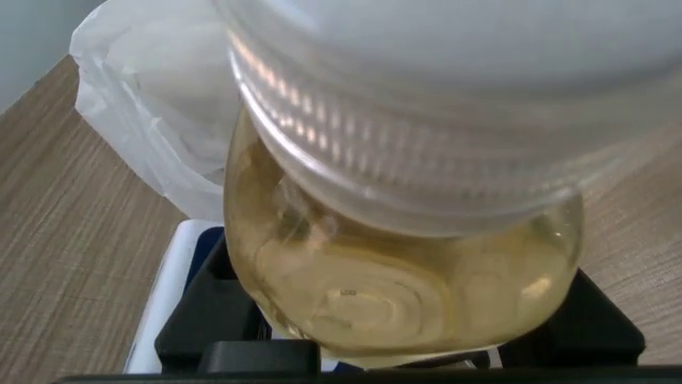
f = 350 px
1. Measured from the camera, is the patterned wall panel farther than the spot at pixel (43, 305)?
There isn't a patterned wall panel in this view.
